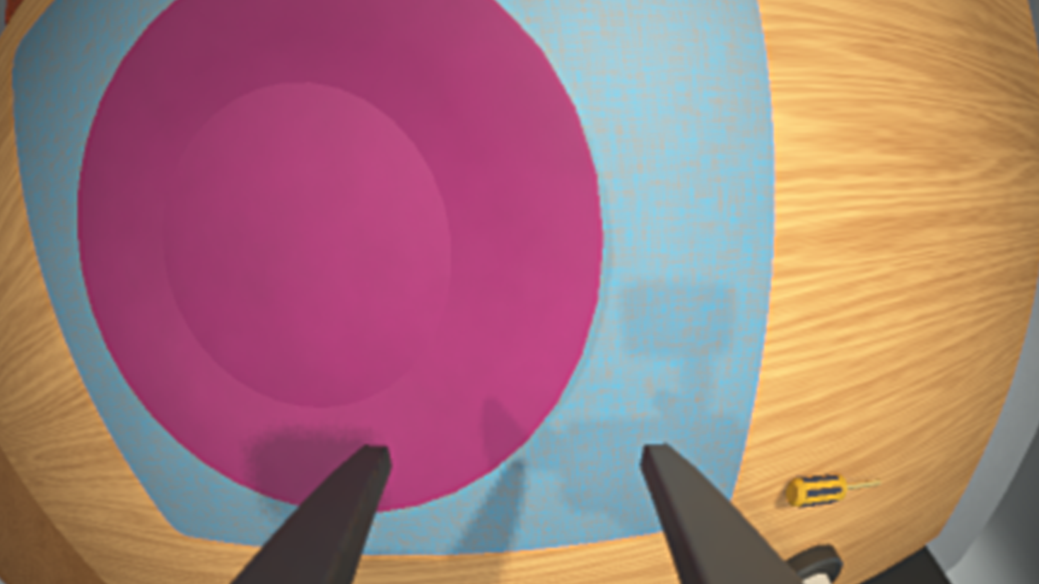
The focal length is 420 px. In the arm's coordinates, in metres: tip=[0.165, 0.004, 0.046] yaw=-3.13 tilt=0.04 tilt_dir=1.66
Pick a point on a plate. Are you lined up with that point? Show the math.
Plate: at (341, 223)
Where the gripper would land: (514, 338)
Gap right in the picture ≈ -0.070 m
Gap up in the picture ≈ 0.048 m
Picture right, in the arm's axes = (cos(yaw), sin(yaw)) = (cos(-3.13), sin(-3.13)) = (-1.000, -0.012)
Picture up, in the arm's axes = (-sin(yaw), cos(yaw)) = (0.012, -1.000)
Move = gap right · picture right + gap up · picture up = -0.070 · (-1.000, -0.012) + 0.048 · (0.012, -1.000) = (0.071, -0.047) m
Goal = tip + move = (0.165, 0.004) + (0.071, -0.047) = (0.236, -0.043) m
Distance to move = √(0.071² + (-0.047)²) = 0.085 m
Lined up (within 0.02 m)? 0.085 ≥ 0.02, so no
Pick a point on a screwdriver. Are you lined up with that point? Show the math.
Screwdriver: at (820, 491)
Where the gripper would land: (514, 338)
Gap right in the picture ≈ 0.199 m
Gap up in the picture ≈ -0.106 m
Picture right, in the arm's axes = (cos(yaw), sin(yaw)) = (cos(-3.13), sin(-3.13)) = (-1.000, -0.012)
Picture up, in the arm's axes = (-sin(yaw), cos(yaw)) = (0.012, -1.000)
Move = gap right · picture right + gap up · picture up = 0.199 · (-1.000, -0.012) + (-0.106) · (0.012, -1.000) = (-0.200, 0.104) m
Goal = tip + move = (0.165, 0.004) + (-0.200, 0.104) = (-0.035, 0.108) m
Distance to move = √((-0.200)² + 0.104²) = 0.225 m
Lined up (within 0.02 m)? 0.225 ≥ 0.02, so no
